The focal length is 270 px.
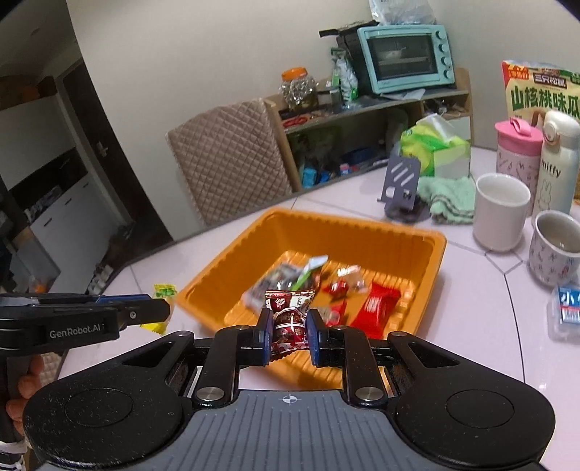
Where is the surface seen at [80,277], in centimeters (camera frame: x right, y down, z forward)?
(-192.7, 25.1, 195.3)

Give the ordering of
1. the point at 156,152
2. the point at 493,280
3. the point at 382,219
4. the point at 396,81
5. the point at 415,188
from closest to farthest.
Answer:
the point at 493,280, the point at 415,188, the point at 382,219, the point at 396,81, the point at 156,152

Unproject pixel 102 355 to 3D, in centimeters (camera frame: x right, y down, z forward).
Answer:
(-34.1, 19.2, 38.1)

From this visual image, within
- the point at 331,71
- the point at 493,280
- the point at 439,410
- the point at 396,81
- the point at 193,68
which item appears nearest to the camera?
the point at 439,410

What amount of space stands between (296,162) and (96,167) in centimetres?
263.8

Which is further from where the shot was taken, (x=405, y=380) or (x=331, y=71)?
(x=331, y=71)

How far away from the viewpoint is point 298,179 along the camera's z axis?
101.6 centimetres

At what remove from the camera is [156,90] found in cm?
102.8

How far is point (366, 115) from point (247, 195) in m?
0.752

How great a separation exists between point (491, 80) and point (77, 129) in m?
3.582

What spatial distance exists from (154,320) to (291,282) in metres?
0.203

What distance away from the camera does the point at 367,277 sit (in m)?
0.353

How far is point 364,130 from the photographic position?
1.296 metres

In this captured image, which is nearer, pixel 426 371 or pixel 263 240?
pixel 426 371

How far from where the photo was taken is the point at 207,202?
45.40 inches

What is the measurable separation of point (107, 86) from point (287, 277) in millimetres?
1384

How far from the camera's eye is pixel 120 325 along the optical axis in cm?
14.5

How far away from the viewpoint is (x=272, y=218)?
0.428m

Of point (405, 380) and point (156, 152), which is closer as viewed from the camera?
point (405, 380)

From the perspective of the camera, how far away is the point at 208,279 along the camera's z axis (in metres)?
0.359

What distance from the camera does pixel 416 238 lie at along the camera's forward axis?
0.294m

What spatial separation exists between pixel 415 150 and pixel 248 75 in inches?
37.88

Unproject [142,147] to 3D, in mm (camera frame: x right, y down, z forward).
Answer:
(-757, -531, 1176)
